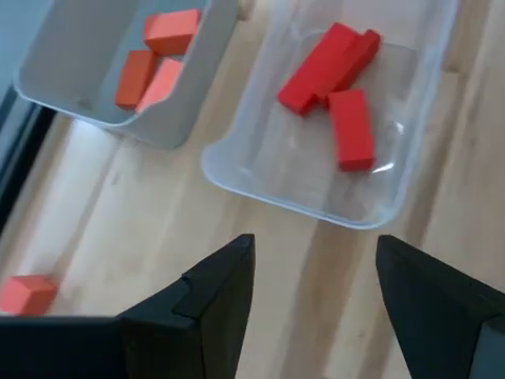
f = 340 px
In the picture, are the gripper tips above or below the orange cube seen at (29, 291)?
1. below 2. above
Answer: 2. above
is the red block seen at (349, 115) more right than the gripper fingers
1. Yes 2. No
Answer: 1. Yes
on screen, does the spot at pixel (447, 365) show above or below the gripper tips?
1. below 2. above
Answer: 1. below
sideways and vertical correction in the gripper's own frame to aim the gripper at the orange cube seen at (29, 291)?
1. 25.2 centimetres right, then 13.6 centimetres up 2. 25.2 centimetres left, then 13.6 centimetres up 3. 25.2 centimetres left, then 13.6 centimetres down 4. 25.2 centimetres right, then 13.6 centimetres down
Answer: 3. 25.2 centimetres left, then 13.6 centimetres down
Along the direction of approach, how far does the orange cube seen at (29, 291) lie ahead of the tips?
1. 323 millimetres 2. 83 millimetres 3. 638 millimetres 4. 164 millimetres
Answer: 4. 164 millimetres
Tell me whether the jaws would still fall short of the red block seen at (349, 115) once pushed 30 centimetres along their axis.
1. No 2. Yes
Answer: 1. No
